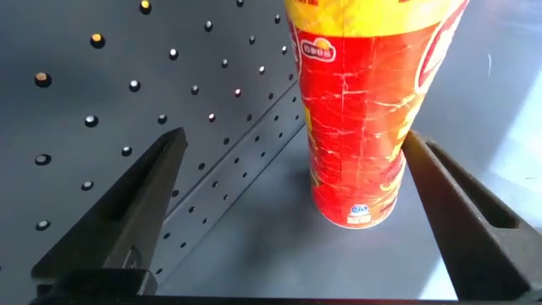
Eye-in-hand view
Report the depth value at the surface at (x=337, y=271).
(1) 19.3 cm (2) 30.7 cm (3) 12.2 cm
(1) 19.3 cm
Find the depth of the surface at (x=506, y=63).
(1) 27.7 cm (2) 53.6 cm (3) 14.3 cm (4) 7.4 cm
(1) 27.7 cm
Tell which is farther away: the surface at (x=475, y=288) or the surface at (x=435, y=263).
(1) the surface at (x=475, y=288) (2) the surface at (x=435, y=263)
(2) the surface at (x=435, y=263)
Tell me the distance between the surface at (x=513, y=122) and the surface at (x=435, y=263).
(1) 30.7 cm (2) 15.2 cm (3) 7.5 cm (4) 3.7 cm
(2) 15.2 cm
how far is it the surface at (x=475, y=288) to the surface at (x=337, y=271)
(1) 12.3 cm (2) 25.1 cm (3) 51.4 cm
(1) 12.3 cm
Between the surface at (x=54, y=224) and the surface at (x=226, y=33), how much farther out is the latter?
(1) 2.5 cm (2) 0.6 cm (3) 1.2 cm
(1) 2.5 cm
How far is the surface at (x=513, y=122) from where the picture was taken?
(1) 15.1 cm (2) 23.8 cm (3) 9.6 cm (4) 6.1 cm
(2) 23.8 cm
